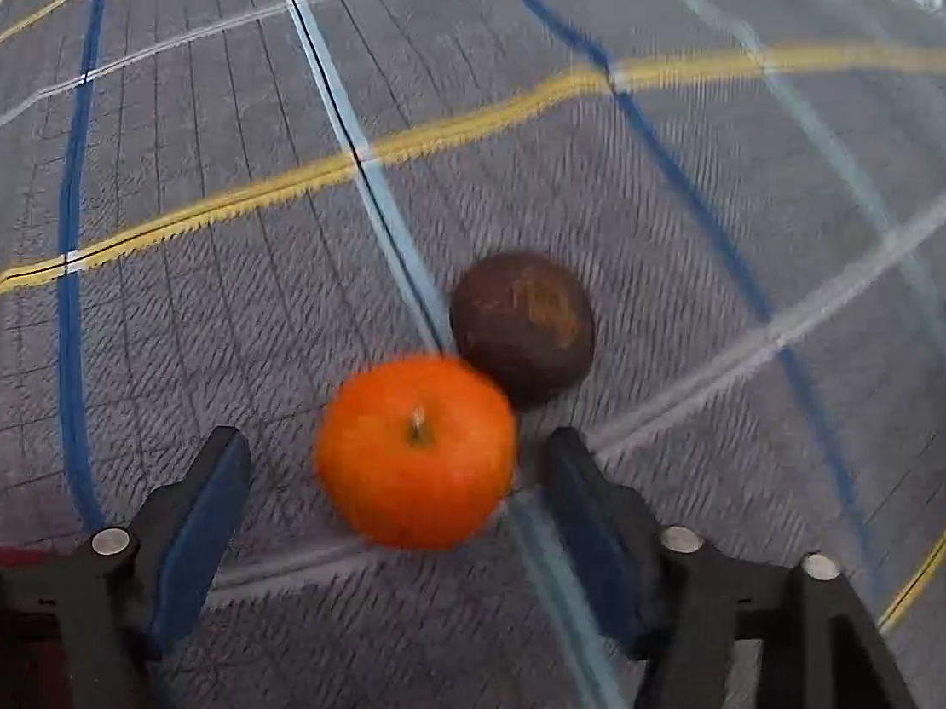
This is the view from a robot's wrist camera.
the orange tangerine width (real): 4cm
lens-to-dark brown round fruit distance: 11cm
